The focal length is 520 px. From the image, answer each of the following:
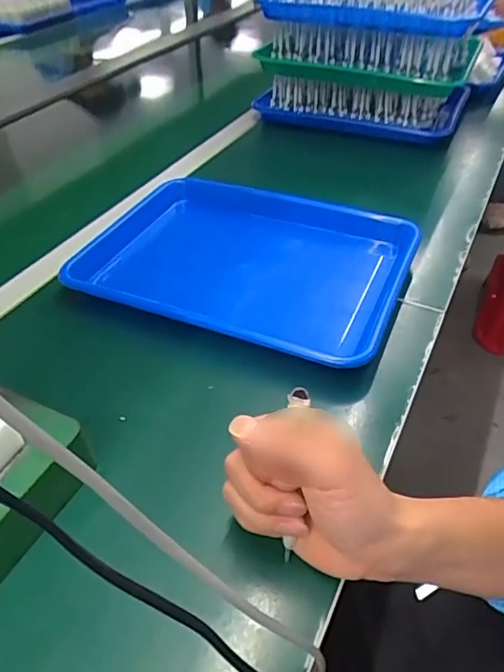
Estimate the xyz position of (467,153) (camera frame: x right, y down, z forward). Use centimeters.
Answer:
(38.1, -32.2, 92.0)

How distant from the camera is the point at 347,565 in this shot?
1.013ft

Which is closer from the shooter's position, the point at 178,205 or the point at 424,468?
the point at 178,205

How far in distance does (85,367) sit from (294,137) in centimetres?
60.7

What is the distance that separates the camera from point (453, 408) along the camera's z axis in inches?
53.90

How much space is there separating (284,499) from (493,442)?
1219mm

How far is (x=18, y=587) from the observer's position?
31.1 centimetres

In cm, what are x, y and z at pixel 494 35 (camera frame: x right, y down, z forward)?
(52.6, -64.9, 112.6)

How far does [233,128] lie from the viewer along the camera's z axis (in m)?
0.930

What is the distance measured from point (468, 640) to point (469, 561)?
14.2cm

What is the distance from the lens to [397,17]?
29.66 inches

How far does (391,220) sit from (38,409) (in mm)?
424

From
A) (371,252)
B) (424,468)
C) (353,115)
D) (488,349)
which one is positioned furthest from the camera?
(488,349)

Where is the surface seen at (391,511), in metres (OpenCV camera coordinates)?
(0.079, 0.099, 0.295)

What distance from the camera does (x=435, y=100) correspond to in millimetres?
843

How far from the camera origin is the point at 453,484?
4.240 ft

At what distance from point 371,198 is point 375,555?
2.675ft

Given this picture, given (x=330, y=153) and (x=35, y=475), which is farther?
(x=330, y=153)

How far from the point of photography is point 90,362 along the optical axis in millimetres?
500

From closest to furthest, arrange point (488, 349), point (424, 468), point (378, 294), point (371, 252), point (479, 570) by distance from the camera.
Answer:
point (479, 570) < point (378, 294) < point (371, 252) < point (424, 468) < point (488, 349)

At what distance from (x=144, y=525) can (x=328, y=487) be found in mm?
109

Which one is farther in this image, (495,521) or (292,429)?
(495,521)

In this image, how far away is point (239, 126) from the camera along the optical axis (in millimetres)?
932
